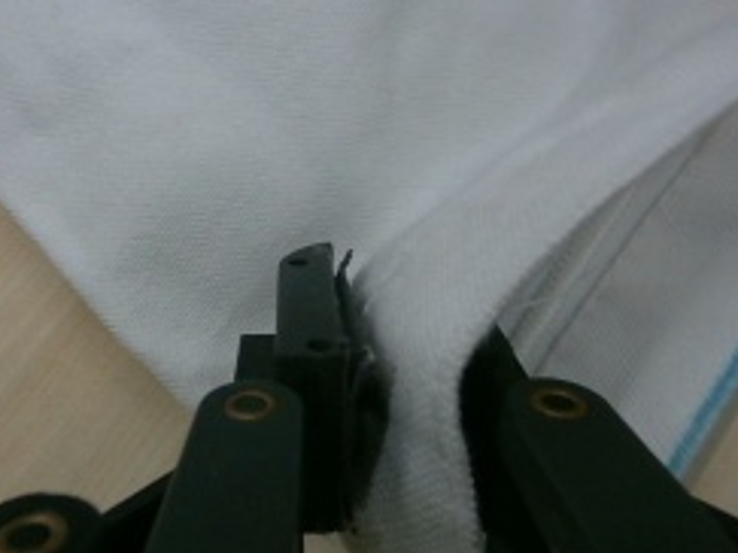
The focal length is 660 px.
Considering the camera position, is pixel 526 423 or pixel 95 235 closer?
pixel 526 423

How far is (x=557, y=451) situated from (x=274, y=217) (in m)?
0.082

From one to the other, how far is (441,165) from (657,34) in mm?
56

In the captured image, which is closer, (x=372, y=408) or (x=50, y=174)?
(x=372, y=408)

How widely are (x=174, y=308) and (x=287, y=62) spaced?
62 mm

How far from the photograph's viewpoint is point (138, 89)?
150 millimetres

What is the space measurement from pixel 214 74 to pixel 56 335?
0.225 feet

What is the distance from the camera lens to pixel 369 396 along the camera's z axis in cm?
8.7

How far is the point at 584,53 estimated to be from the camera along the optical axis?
0.477ft

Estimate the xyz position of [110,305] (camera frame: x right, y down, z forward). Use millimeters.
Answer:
(-51, 6, 125)

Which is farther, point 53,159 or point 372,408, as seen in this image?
point 53,159

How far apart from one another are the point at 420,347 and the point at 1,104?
5.28 inches

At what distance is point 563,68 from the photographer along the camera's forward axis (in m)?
0.144

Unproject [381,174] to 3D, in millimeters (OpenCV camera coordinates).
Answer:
(2, -21, 137)

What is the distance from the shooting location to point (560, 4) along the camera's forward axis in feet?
0.496

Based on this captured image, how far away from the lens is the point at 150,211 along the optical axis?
0.133 m

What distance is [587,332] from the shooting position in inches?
4.63

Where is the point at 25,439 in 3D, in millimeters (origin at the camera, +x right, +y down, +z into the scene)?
(-69, 33, 128)

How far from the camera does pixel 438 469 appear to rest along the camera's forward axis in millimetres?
77

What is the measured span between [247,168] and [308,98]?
22 mm

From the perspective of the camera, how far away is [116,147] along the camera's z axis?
14.4cm
